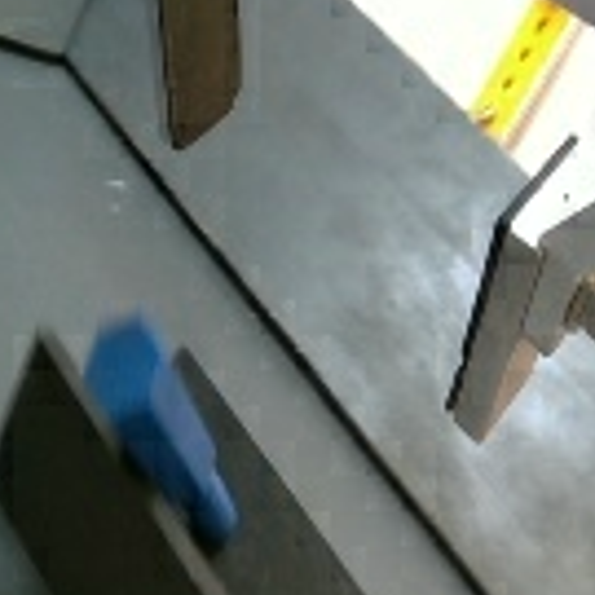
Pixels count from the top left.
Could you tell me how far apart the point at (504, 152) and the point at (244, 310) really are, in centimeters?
Just about 20.8 centimeters.

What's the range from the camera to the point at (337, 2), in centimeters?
That's 55.5 centimeters.

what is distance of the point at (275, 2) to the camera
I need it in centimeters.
55.5 centimeters, roughly.

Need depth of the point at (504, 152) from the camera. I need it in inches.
Approximately 19.9 inches.

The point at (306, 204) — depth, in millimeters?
Around 482 millimeters.

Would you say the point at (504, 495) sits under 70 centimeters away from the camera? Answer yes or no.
Yes

